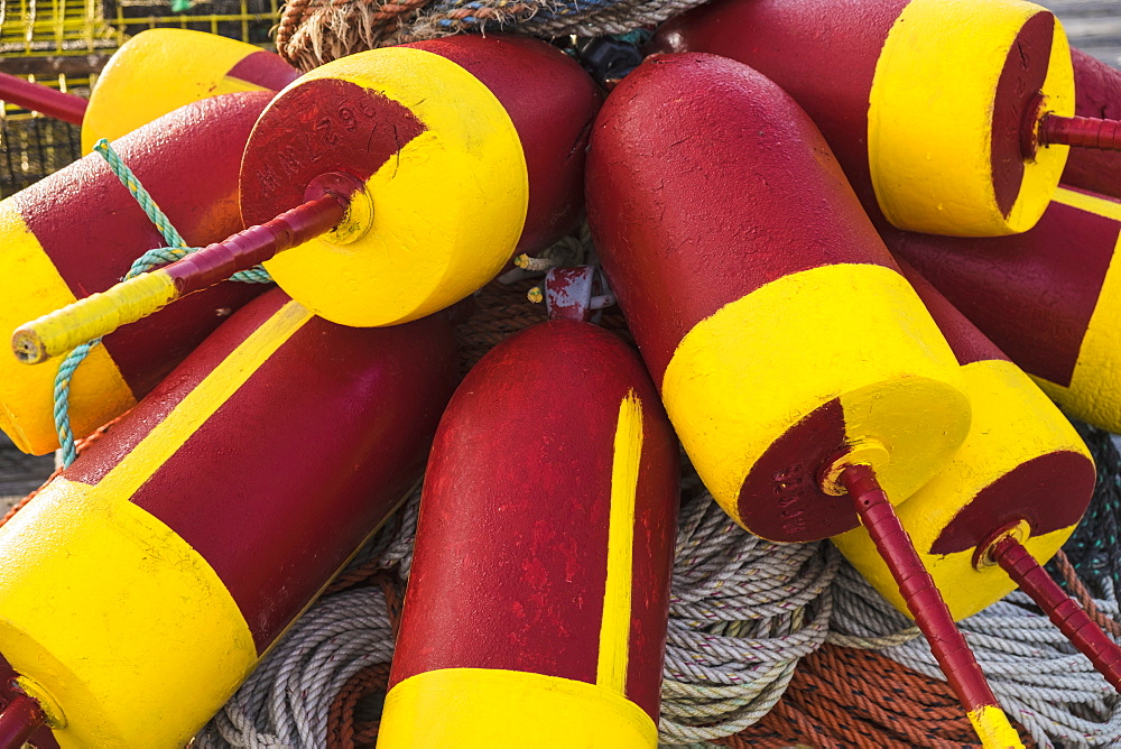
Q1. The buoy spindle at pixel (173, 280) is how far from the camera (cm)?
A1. From the lens, the buoy spindle at pixel (173, 280) is about 77.2 cm away.

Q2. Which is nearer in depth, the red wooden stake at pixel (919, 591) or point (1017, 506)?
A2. When the red wooden stake at pixel (919, 591) and point (1017, 506) are compared by distance to the camera, the closer is the red wooden stake at pixel (919, 591).

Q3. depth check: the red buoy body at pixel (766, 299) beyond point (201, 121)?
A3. no

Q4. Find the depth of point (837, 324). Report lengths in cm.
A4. In this image, the depth of point (837, 324) is roughly 86.5 cm.

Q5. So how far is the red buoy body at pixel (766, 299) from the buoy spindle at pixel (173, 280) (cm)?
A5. The red buoy body at pixel (766, 299) and the buoy spindle at pixel (173, 280) sit about 32.4 cm from each other.

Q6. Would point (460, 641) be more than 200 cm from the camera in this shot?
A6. no

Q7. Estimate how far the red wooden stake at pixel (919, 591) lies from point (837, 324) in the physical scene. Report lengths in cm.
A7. Measured point to point, point (837, 324) and the red wooden stake at pixel (919, 591) are 15.1 cm apart.

